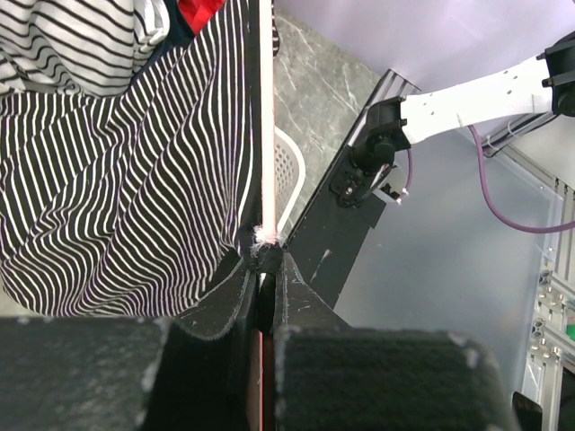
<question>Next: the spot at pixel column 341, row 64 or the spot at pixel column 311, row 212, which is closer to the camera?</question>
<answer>The spot at pixel column 311, row 212</answer>
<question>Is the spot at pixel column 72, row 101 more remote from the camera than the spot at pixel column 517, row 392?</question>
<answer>No</answer>
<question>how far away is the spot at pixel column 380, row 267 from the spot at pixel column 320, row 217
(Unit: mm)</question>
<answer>140 mm</answer>
